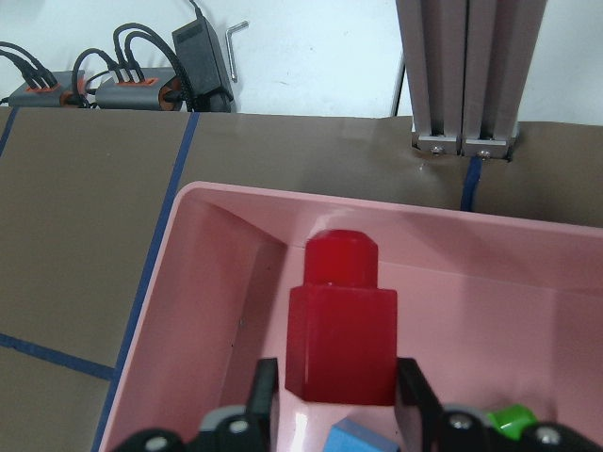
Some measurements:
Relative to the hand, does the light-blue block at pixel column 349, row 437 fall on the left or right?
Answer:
right
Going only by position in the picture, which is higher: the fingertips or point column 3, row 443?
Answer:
the fingertips
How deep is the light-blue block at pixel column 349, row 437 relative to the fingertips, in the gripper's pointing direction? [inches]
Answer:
3.4
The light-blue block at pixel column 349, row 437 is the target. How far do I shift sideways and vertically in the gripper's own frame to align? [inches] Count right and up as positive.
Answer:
(0.6, -3.0)
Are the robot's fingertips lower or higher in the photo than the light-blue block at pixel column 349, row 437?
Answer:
higher
